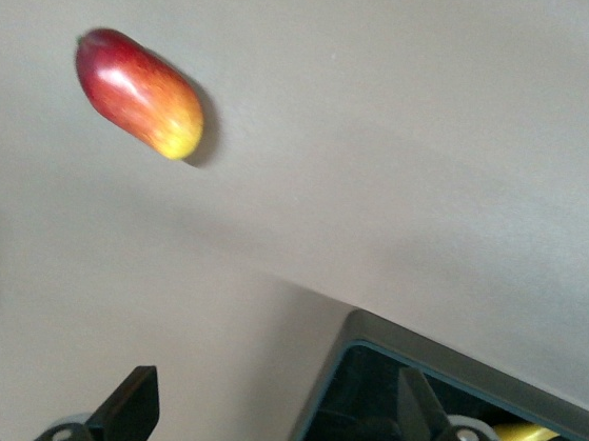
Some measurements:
nearer to lens (the banana at [522, 437] / the point at [46, 204]): banana at [522, 437]
true distance the point at [196, 201] to the banana at [522, 437] (m): 0.340
the point at [26, 232] depth value (m): 0.397
z offset the point at [167, 167] from the point at [378, 341] (m): 0.106
viewer distance to the point at [582, 359] (m): 0.337
sensor-to-point at [189, 438] distance (m): 0.393
camera range to the point at [196, 201] (m): 0.371
